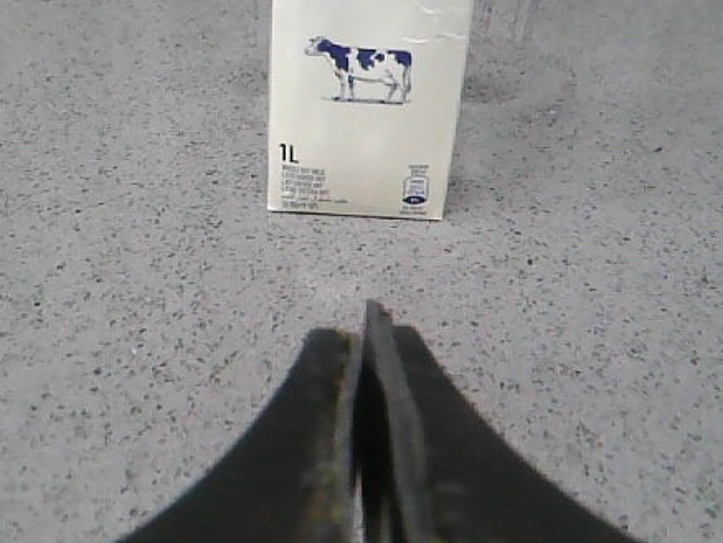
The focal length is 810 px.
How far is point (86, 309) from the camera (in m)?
0.290
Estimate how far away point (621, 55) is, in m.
0.486
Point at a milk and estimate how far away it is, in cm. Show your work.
Position in the image: (368, 35)
Opposite edges: (271, 19), (469, 28)
Size in pixels = √((469 − 271)² + (28 − 19)²) = 198 px
Actual size ≈ 7.0 cm
Depth = focal length × actual size / size in pixels = 810 × 7.0 / 198 = 28.6 cm
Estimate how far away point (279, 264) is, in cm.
31.5
